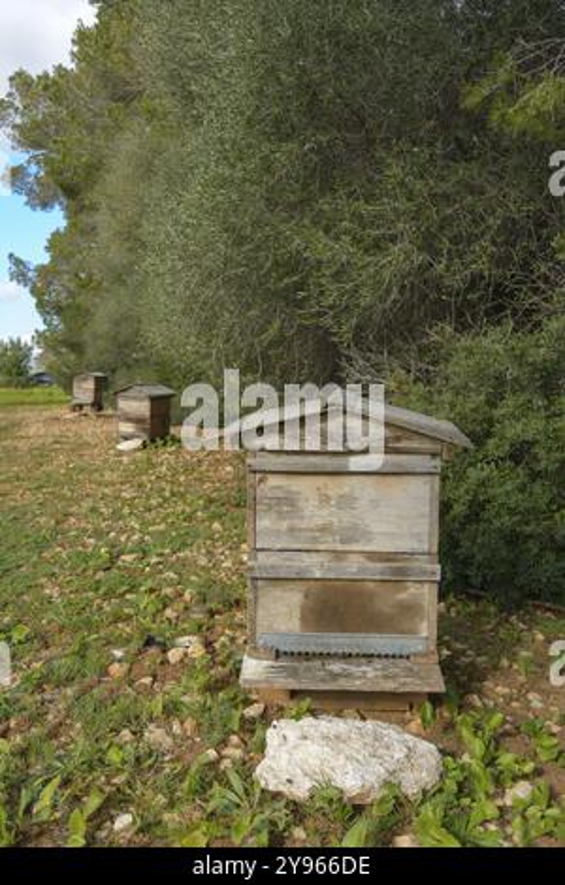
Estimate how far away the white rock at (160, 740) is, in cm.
338.1
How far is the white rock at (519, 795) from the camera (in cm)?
294.6
